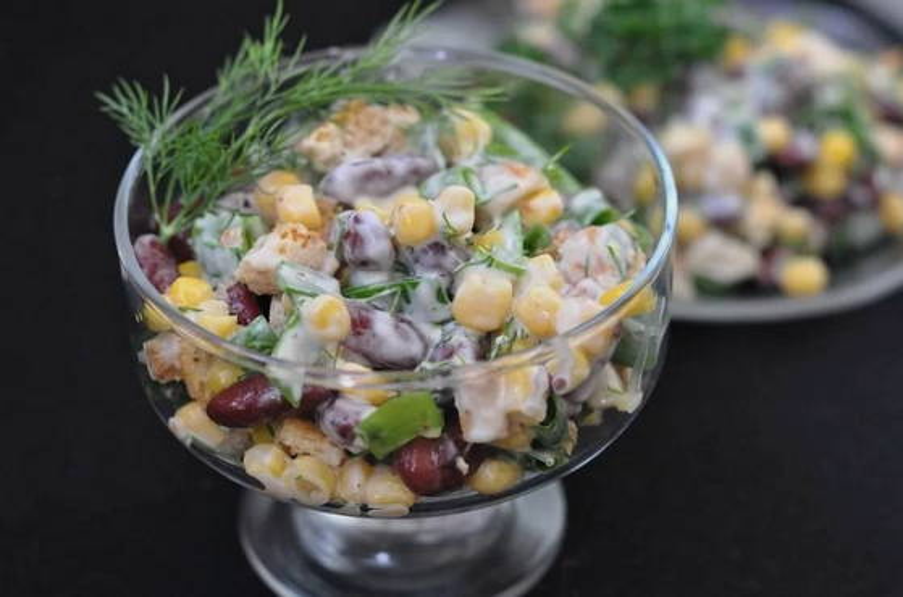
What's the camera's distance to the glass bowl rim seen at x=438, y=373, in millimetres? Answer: Roughly 304 millimetres
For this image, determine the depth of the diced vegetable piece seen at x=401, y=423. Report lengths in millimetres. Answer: Roughly 308 millimetres
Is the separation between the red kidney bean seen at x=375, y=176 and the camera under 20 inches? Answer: Yes
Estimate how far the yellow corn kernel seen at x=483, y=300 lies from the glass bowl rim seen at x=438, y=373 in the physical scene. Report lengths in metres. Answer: Roughly 0.019 metres
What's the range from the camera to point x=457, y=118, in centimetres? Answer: Roughly 36.4 centimetres
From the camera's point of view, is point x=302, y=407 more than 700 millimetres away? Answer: No
